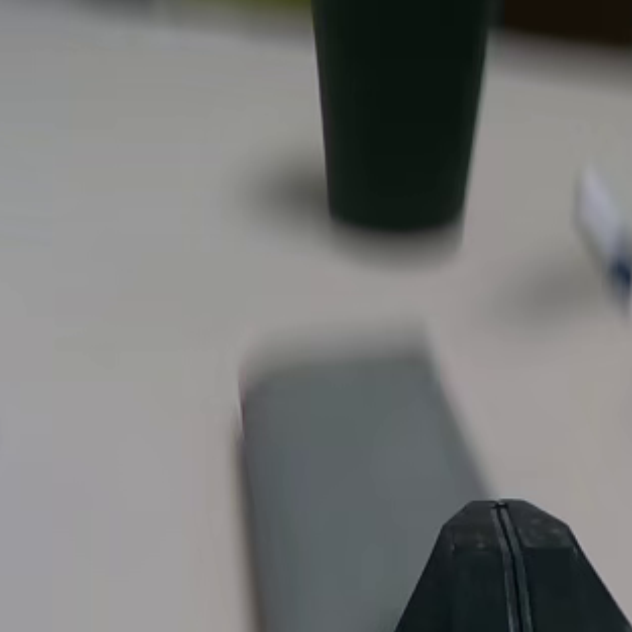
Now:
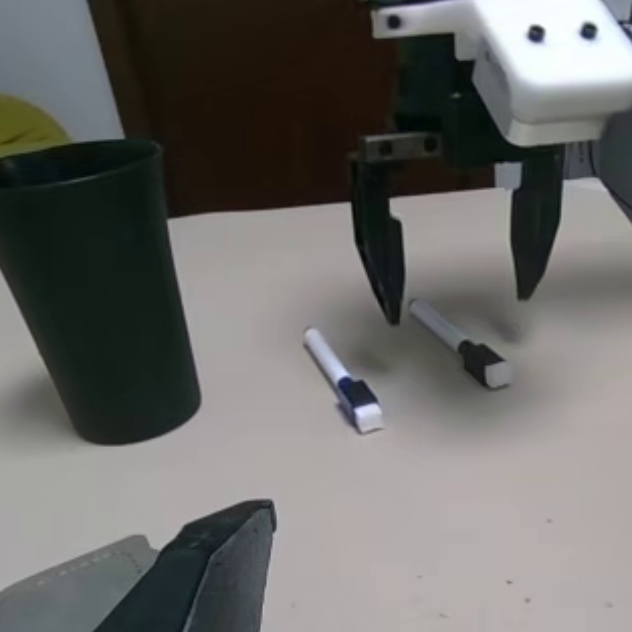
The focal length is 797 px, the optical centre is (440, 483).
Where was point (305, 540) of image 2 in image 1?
[568, 396]
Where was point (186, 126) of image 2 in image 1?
out of view
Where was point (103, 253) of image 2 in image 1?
[422, 36]
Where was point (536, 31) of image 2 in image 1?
out of view
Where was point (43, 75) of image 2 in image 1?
out of view
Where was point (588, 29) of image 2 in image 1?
out of view
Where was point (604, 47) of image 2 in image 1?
out of view
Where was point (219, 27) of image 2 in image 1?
out of view
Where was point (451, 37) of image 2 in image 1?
out of view
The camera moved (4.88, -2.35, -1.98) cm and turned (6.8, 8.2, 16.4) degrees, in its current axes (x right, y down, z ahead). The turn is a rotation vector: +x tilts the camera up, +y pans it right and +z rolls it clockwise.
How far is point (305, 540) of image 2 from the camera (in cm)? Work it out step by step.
Same point in image 1: (568, 396)
Lens distortion: small
Corrected for the turn = (568, 396) rotated by (-6.8, -8.2, -16.4) degrees = (438, 474)
Disparity in x = 438 − 305 = 133 px
Pixels from centre = 438 − 440 = -2 px
Depth = (focal length × move right − pixels from centre × move ahead) / disparity = (797 × 4.88 − (-2) × (-1.98)) / 133 = (3889.36 − 3.96) / 133 = 3885.4 / 133 = 29.2 cm
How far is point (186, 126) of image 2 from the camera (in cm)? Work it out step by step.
Same point in image 1: out of view, so can't triangulate
Depth by eye ≈ 161.1 cm
